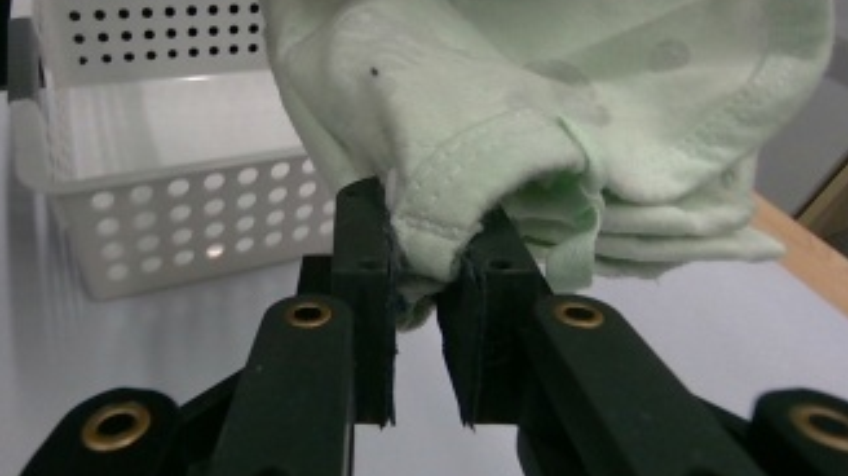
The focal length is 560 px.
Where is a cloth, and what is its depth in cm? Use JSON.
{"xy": [551, 84], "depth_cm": 12.1}
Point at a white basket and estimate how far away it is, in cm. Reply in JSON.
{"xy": [195, 140], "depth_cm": 36.4}
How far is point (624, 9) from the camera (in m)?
0.120
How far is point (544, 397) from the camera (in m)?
0.070
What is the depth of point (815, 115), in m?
1.177
